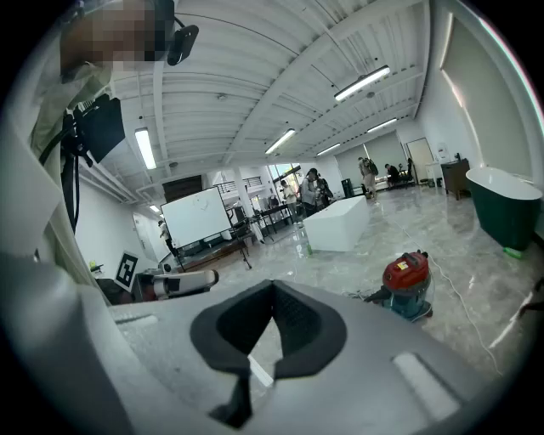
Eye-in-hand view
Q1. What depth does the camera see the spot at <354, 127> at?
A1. Approximately 3670 millimeters.

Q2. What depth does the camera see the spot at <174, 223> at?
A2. Approximately 2087 millimeters.

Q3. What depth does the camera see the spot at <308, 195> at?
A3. Approximately 2764 millimeters.

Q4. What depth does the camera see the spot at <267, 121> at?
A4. Approximately 2588 millimeters.

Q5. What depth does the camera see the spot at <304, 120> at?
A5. Approximately 2907 millimeters.

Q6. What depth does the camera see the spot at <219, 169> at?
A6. Approximately 3675 millimeters.

